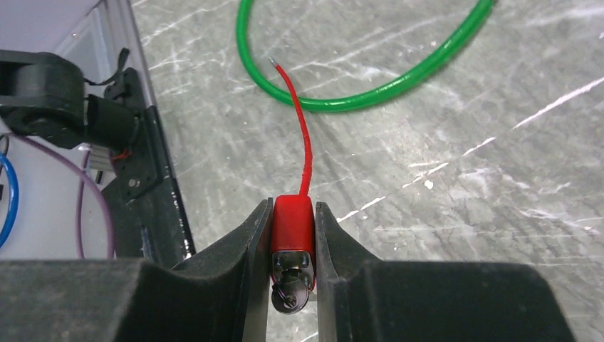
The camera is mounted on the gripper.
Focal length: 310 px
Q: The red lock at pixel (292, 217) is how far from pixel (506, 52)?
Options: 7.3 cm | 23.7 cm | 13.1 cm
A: 23.7 cm
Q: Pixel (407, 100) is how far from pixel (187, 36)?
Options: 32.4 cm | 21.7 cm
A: 32.4 cm
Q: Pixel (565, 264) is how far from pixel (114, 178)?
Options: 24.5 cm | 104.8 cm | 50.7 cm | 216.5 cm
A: 50.7 cm
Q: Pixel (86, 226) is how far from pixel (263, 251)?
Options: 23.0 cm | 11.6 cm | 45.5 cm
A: 45.5 cm
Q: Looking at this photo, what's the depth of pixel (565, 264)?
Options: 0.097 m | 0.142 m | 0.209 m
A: 0.209 m
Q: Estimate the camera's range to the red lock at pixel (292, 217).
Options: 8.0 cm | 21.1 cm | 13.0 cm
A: 13.0 cm
